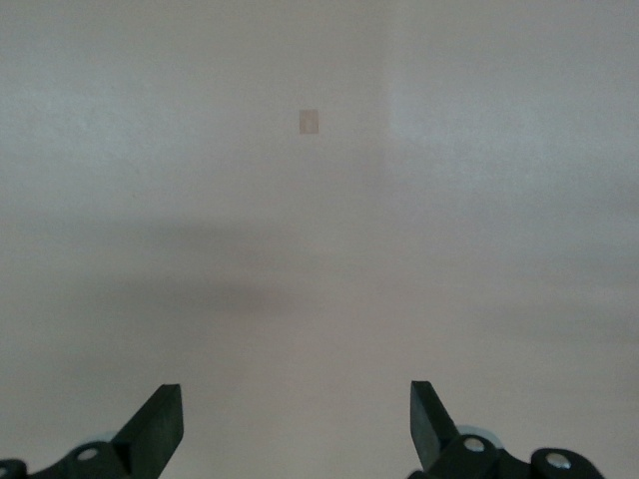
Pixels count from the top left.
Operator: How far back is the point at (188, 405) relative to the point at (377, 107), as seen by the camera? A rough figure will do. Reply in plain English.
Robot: Approximately 3 inches.
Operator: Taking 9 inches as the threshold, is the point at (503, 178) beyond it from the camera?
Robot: Yes
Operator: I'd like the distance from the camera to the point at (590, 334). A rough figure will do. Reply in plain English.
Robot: Around 20 inches.
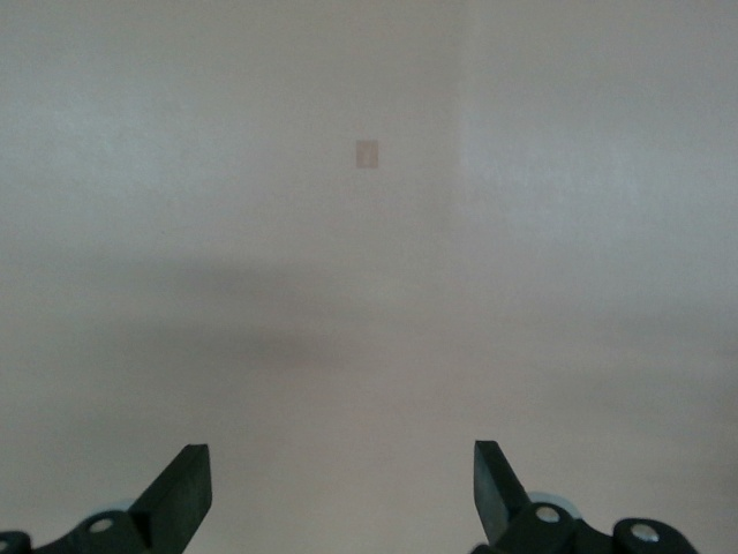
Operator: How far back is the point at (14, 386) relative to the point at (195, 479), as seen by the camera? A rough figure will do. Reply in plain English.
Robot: Approximately 16 inches.
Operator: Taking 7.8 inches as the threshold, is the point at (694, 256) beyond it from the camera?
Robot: Yes
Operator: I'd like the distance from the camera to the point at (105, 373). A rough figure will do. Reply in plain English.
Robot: Around 21 inches.
